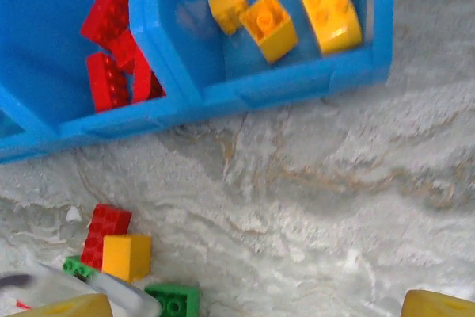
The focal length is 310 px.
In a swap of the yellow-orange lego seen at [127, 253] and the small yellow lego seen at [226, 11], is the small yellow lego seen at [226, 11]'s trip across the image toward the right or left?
left
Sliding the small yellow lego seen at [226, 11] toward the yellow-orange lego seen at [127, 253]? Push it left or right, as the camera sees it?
left
